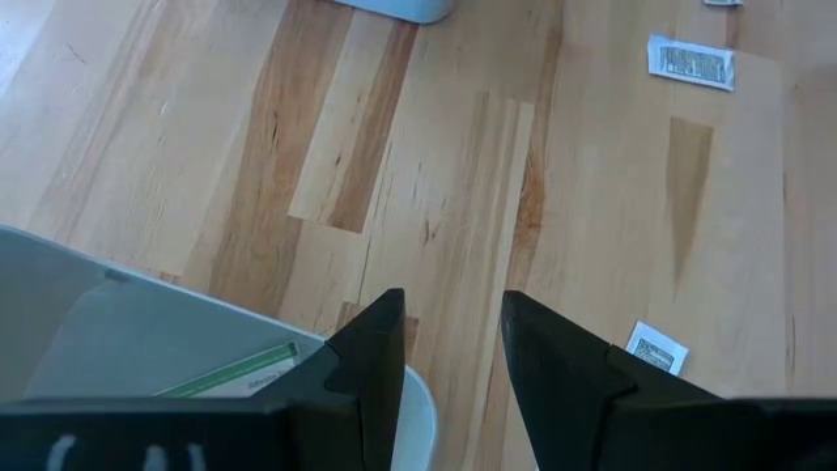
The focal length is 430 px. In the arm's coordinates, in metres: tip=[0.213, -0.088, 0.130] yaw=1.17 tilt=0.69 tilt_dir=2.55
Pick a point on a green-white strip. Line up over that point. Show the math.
Green-white strip: at (283, 352)
Spot straight below the gripper: (403, 351)
Gap right in the image ≈ -0.063 m
Gap up in the image ≈ -0.002 m
Image right, in the arm's axes = (cos(yaw), sin(yaw)) = (cos(1.17), sin(1.17)) = (0.390, 0.921)
Image up, in the arm's axes = (-sin(yaw), cos(yaw)) = (-0.921, 0.390)
Move = gap right · image right + gap up · image up = -0.063 · (0.390, 0.921) + (-0.002) · (-0.921, 0.390) = (-0.023, -0.059) m
Goal = tip + move = (0.213, -0.088) + (-0.023, -0.059) = (0.190, -0.147) m
Distance to move = √((-0.023)² + (-0.059)²) = 0.063 m
Already lined up (within 0.02 m)? 0.063 ≥ 0.02, so no
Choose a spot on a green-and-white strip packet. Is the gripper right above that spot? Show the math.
Green-and-white strip packet: at (237, 380)
Spot straight below the gripper: (403, 351)
Gap right in the image ≈ -0.086 m
Gap up in the image ≈ -0.016 m
Image right, in the arm's axes = (cos(yaw), sin(yaw)) = (cos(1.17), sin(1.17)) = (0.390, 0.921)
Image up, in the arm's axes = (-sin(yaw), cos(yaw)) = (-0.921, 0.390)
Move = gap right · image right + gap up · image up = -0.086 · (0.390, 0.921) + (-0.016) · (-0.921, 0.390) = (-0.019, -0.085) m
Goal = tip + move = (0.213, -0.088) + (-0.019, -0.085) = (0.194, -0.173) m
Distance to move = √((-0.019)² + (-0.085)²) = 0.087 m
Lined up (within 0.02 m)? 0.087 ≥ 0.02, so no
